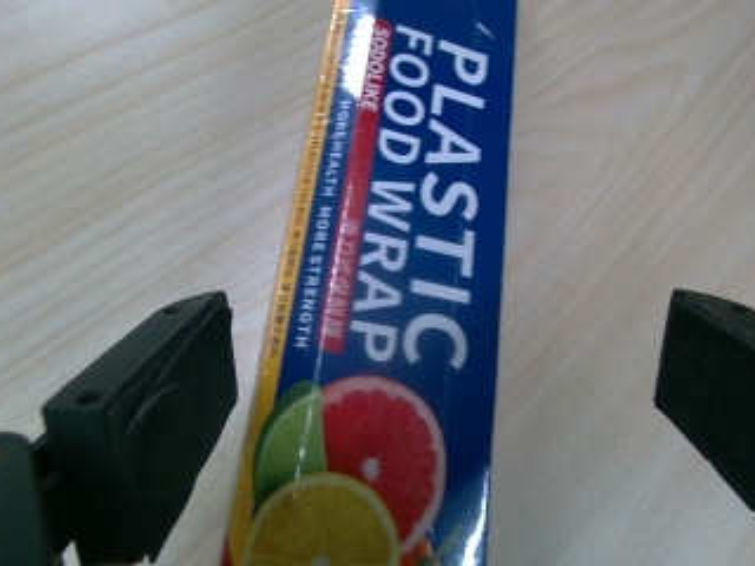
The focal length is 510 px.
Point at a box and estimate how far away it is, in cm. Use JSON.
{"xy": [404, 237], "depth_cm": 11.1}
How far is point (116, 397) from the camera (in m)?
0.062
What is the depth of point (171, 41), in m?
0.176
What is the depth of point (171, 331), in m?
0.077
